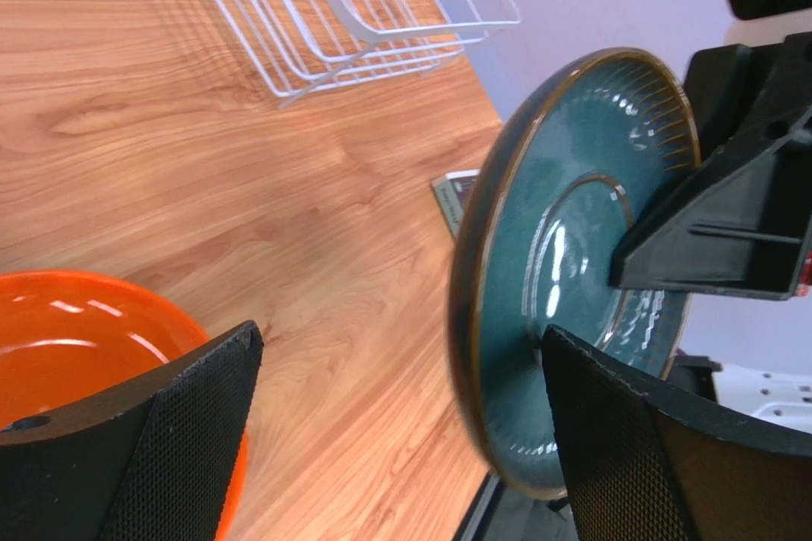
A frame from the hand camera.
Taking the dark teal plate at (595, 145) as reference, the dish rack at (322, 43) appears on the left side in the photo.
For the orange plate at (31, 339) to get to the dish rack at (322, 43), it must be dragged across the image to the right.
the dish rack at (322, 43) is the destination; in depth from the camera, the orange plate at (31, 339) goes farther
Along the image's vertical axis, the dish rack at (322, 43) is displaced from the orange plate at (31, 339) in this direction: up.
